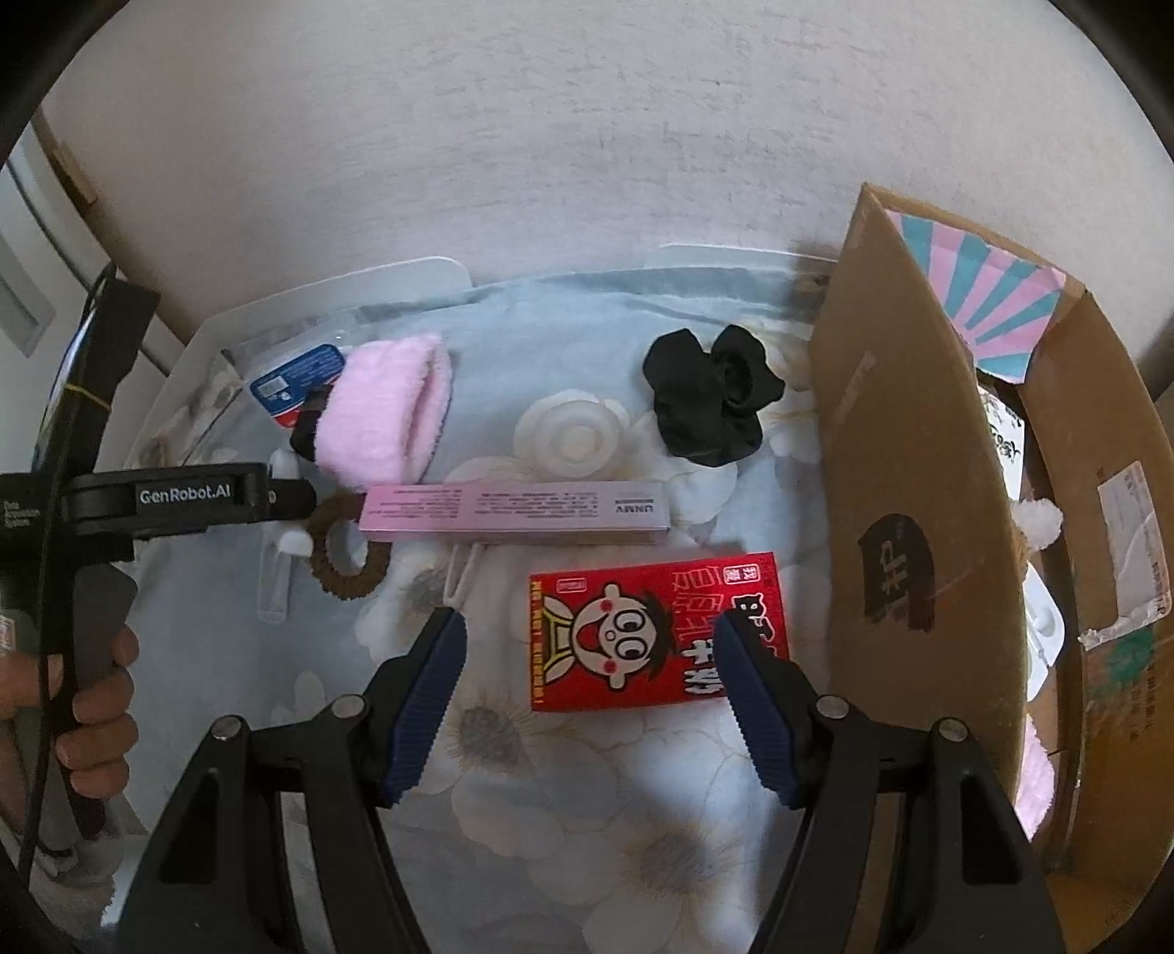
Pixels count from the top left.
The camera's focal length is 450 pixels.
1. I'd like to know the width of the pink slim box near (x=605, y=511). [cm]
2.5 centimetres
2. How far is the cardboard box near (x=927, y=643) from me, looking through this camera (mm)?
90 millimetres
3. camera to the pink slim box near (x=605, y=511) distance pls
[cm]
18.1 centimetres
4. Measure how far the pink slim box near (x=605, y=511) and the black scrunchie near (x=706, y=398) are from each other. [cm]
6.0 centimetres
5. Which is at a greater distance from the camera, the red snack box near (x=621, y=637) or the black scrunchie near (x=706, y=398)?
The black scrunchie
